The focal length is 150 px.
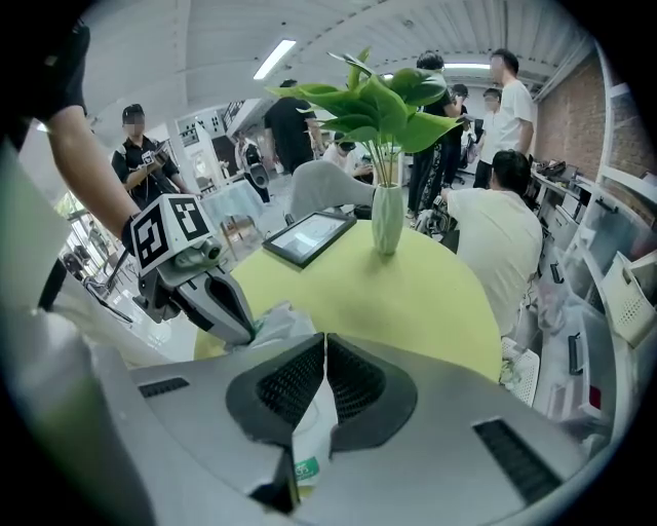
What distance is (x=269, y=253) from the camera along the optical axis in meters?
0.357

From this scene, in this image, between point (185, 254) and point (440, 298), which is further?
point (440, 298)

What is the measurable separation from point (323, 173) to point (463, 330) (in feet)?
2.848

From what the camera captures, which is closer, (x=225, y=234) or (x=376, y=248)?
(x=376, y=248)

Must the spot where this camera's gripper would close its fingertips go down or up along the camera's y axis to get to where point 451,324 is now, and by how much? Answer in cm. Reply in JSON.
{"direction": "down", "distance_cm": 3.5}

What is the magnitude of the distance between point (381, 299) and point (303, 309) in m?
0.117

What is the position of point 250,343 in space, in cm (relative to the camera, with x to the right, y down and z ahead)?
(-9.5, 10.5, 16.5)

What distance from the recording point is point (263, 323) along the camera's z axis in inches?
7.15

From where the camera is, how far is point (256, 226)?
5.427ft

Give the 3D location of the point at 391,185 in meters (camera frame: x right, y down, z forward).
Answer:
(0.095, -0.110, 0.213)

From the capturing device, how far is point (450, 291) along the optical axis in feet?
0.671

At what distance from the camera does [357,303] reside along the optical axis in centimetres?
21.9

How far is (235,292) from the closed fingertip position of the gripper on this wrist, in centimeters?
15.2

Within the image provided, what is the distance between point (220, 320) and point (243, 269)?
0.655ft

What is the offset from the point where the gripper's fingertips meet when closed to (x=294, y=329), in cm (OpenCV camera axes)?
(-3.2, 2.7, 5.7)

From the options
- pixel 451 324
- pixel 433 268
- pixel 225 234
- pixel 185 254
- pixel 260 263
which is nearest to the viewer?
pixel 185 254

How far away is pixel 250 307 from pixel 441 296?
307 mm

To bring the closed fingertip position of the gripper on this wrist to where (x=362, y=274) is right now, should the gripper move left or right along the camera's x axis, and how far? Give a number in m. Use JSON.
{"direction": "right", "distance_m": 0.065}

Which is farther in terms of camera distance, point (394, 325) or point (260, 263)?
point (260, 263)

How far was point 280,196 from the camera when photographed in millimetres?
3155

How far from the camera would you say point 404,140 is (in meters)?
0.156

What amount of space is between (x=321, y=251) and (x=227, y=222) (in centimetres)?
162.1

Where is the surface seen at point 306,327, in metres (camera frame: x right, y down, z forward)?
(-0.025, 0.077, 0.164)

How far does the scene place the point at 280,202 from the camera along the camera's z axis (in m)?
2.868

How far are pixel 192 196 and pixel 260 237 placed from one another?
5.907ft

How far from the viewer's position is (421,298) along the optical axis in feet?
0.677

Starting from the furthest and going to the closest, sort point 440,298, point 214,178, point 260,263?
point 214,178 > point 260,263 > point 440,298
